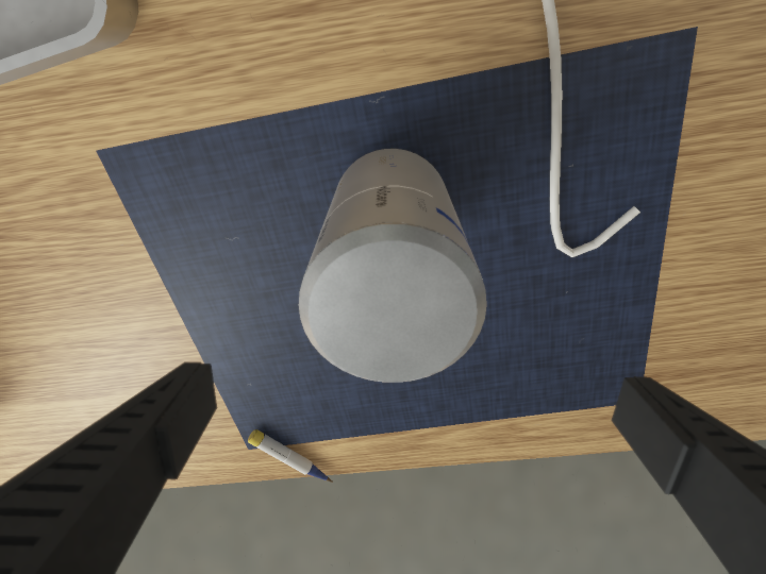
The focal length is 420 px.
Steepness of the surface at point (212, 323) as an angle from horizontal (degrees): 0 deg
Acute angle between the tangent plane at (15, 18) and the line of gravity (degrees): 90 deg
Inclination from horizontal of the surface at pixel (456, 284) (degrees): 0 deg
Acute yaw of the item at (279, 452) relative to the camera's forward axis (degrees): 48 deg
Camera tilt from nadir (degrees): 30 deg
